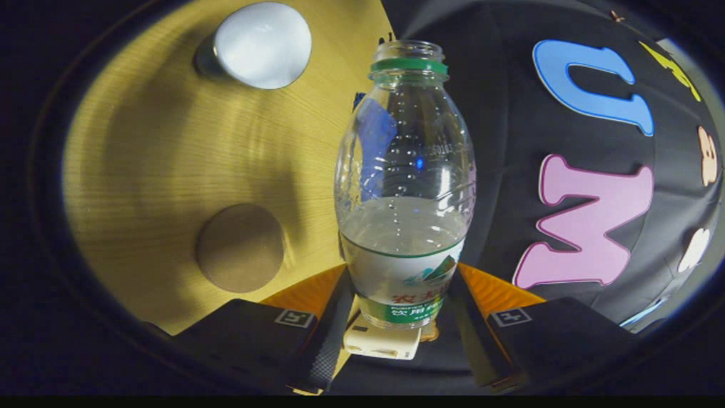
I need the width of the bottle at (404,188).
about 6.0 centimetres
